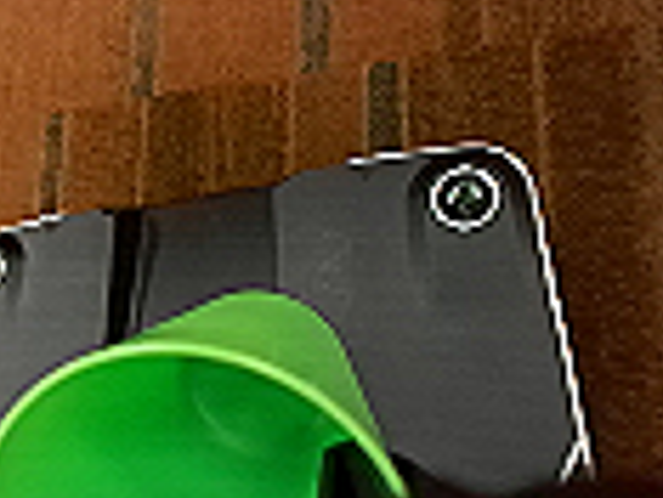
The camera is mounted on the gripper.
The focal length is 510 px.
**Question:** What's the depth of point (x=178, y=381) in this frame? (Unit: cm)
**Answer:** About 17.1 cm.

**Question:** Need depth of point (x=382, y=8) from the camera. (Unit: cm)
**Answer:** 78.3 cm, roughly.

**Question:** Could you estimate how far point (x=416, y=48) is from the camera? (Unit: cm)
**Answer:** Maybe 75.9 cm.

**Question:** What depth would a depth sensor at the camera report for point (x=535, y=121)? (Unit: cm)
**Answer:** Close to 70.4 cm.

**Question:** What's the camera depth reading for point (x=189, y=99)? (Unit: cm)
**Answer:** Point (x=189, y=99) sits about 85.1 cm away.

